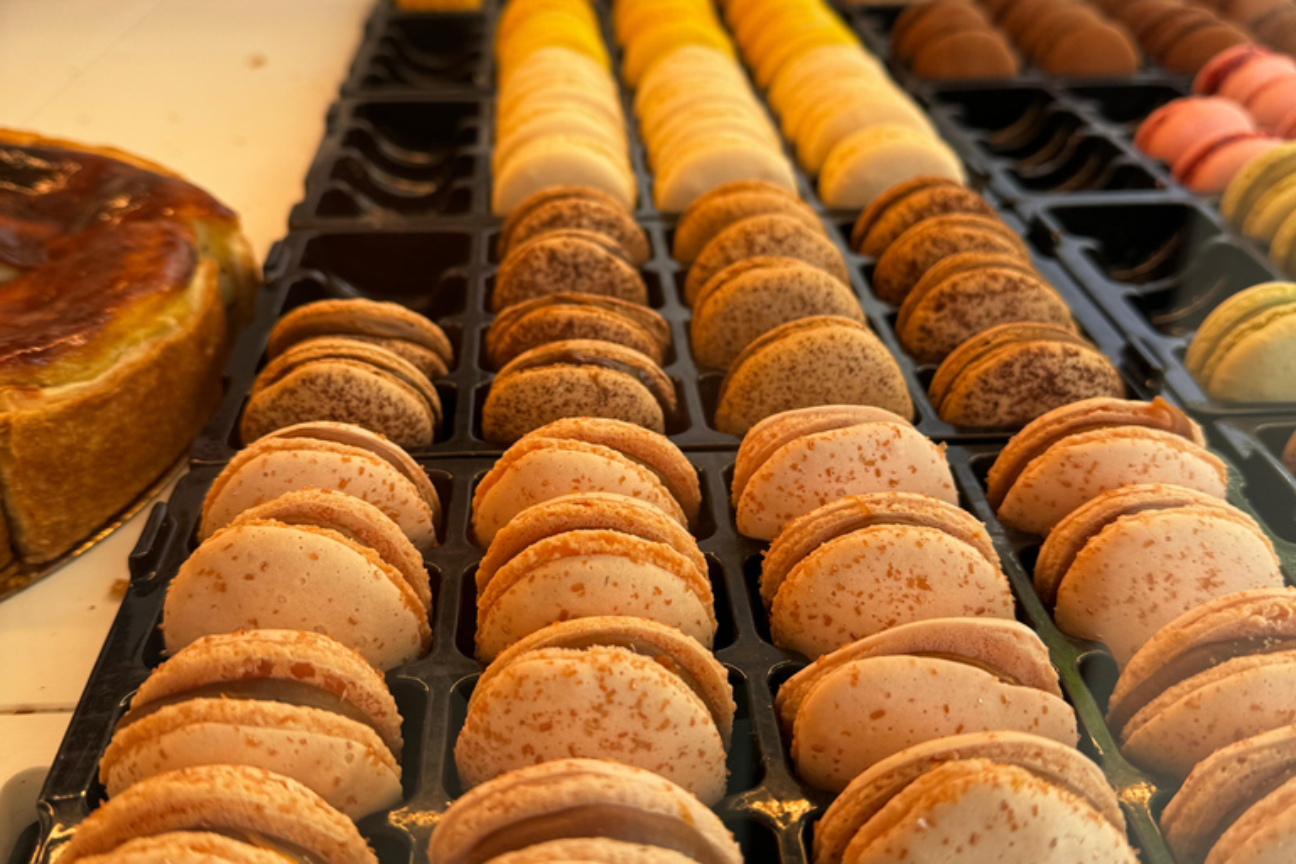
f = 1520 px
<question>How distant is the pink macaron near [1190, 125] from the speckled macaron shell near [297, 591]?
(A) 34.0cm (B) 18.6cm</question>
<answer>A</answer>
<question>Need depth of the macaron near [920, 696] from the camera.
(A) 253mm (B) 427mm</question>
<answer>A</answer>
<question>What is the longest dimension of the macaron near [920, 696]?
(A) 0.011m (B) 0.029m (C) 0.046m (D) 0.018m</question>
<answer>C</answer>
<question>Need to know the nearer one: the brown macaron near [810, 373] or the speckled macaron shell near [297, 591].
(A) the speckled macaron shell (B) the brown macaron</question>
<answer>A</answer>
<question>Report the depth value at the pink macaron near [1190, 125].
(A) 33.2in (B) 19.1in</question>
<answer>B</answer>
